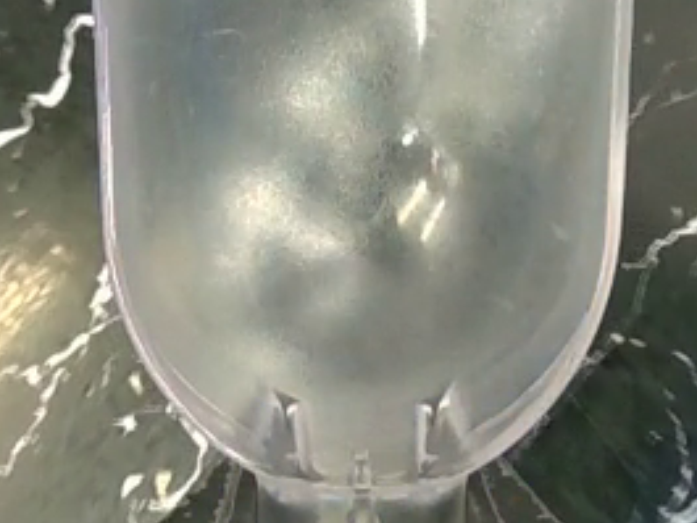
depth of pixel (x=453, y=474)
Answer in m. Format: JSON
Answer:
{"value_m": 0.121}
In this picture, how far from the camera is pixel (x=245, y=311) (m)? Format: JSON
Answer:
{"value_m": 0.121}
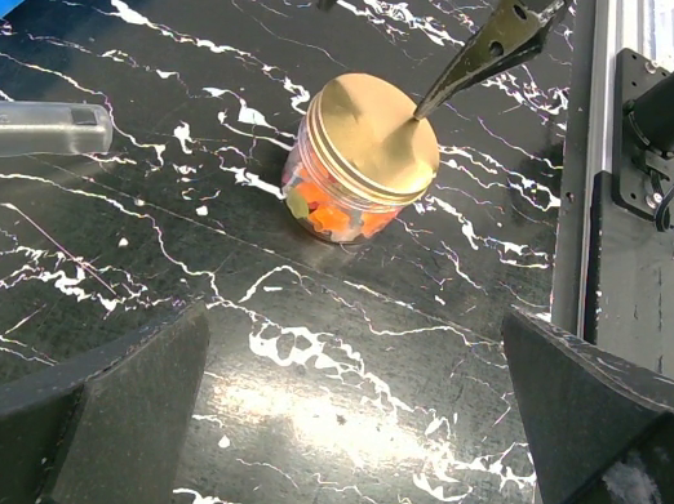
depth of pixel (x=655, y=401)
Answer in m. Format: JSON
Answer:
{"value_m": 0.079}
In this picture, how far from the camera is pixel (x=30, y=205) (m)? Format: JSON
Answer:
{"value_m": 0.287}
